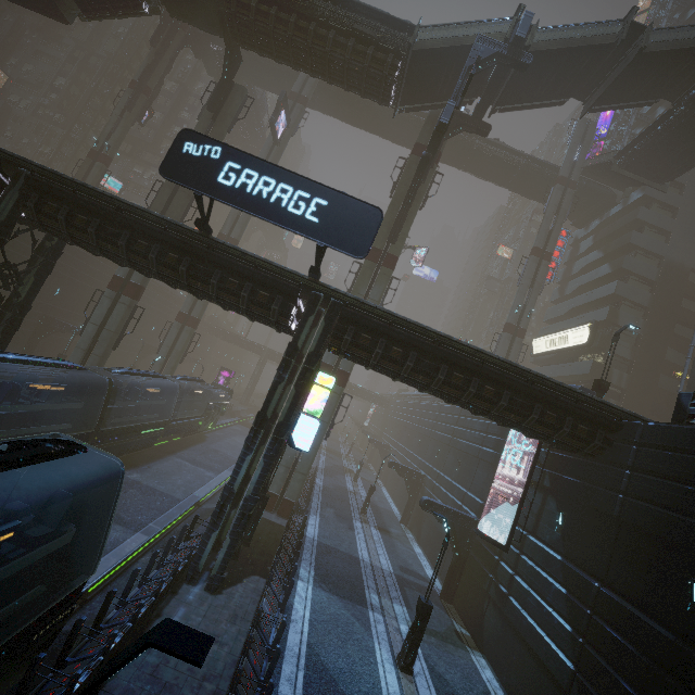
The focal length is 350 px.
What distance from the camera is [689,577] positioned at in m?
9.83

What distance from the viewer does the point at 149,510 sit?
18.7 metres

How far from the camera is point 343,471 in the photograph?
44.7 m

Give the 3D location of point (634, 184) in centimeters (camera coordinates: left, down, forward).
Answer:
(-2932, -1668, 3547)

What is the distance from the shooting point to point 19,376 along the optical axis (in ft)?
47.9

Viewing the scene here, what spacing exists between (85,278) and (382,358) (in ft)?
120

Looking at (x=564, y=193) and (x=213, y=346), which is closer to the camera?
(x=564, y=193)

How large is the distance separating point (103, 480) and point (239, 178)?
10031 millimetres

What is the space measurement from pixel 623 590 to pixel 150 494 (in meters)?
22.6

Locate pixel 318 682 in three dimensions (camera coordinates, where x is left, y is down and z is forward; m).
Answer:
(0.90, 10.49, 10.88)

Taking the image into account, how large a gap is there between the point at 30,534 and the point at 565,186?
48503 millimetres

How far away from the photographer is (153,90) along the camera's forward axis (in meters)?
38.4

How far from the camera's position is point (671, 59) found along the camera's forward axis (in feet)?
74.8

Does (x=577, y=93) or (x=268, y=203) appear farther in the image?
(x=577, y=93)

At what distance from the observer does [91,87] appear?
190 feet

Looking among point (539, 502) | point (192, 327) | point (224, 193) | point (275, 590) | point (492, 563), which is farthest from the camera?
point (192, 327)

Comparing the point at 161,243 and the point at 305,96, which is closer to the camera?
the point at 161,243

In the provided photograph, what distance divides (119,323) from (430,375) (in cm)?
2128

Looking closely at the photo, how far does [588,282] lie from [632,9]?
85.8 ft

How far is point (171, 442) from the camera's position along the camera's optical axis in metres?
30.8

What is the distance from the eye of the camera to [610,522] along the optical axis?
1280 cm

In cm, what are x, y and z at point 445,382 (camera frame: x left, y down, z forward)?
(-398, 143, 1407)

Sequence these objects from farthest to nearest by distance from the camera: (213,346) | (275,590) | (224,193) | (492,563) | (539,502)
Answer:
(213,346), (492,563), (539,502), (275,590), (224,193)
